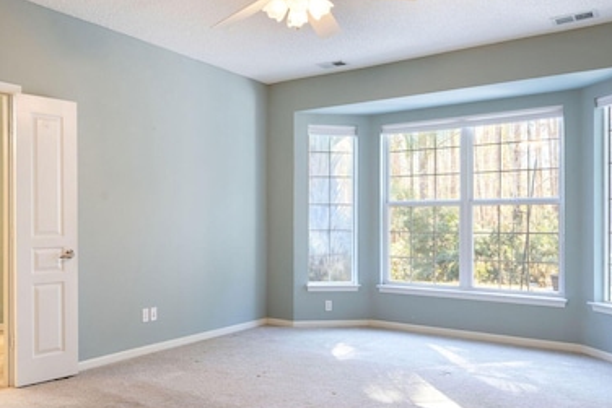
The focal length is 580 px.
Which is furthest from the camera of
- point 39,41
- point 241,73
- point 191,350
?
point 241,73

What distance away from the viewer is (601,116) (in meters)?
5.60

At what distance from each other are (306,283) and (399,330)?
114 cm

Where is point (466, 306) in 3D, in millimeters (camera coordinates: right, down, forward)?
(1653, 1079, 6212)

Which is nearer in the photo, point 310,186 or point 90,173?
point 90,173

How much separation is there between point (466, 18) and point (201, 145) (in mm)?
2689

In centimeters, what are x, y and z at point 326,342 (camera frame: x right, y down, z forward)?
(19, 139, 579)

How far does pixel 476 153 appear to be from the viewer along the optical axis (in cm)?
639

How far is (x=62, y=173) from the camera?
14.1ft

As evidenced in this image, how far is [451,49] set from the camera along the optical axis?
18.8ft

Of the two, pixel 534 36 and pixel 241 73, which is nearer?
pixel 534 36

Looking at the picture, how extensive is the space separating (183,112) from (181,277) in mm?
1616

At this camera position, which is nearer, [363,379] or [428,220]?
[363,379]

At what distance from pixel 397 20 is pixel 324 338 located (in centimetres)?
312

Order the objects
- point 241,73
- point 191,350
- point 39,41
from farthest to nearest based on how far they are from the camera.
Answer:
point 241,73 → point 191,350 → point 39,41

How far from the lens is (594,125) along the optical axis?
560 cm

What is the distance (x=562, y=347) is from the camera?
18.7 feet

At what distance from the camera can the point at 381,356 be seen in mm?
5214

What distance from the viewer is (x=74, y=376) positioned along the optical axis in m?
4.31

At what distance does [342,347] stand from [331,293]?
1179 mm

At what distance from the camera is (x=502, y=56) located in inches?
218

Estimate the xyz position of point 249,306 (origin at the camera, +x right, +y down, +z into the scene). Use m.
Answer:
(-0.65, 1.17, 6.48)

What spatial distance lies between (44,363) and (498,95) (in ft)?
15.9
